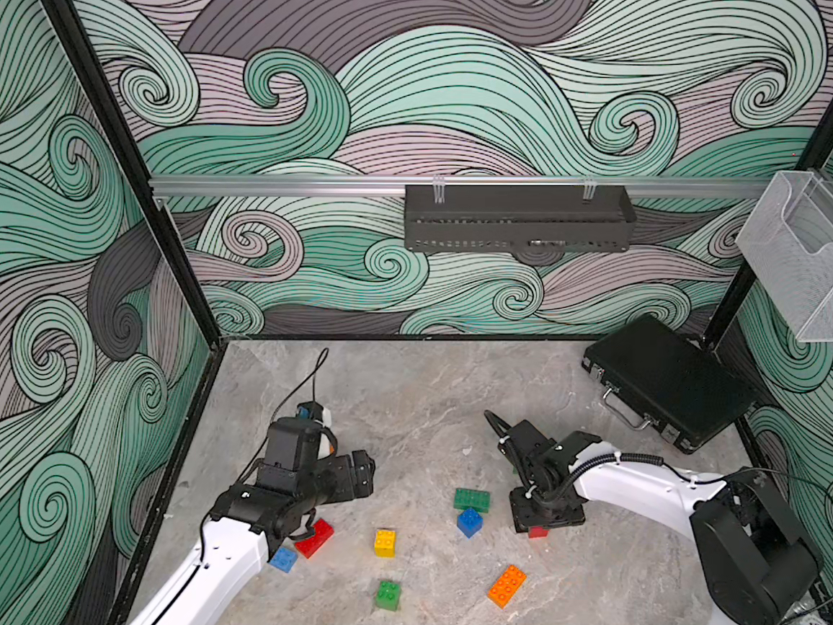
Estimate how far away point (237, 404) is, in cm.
112.1
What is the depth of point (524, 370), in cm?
118.0
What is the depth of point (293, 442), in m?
0.617
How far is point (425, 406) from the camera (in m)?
1.115
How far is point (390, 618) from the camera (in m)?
0.834
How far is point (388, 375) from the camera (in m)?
1.176
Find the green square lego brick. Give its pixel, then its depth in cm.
(387, 595), 82.1 cm
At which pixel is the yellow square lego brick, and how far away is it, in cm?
(385, 541), 88.0 cm
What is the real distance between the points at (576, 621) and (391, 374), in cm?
61.8
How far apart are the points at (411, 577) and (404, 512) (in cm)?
12.0
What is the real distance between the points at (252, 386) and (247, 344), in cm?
13.5
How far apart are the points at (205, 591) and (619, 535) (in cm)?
69.8
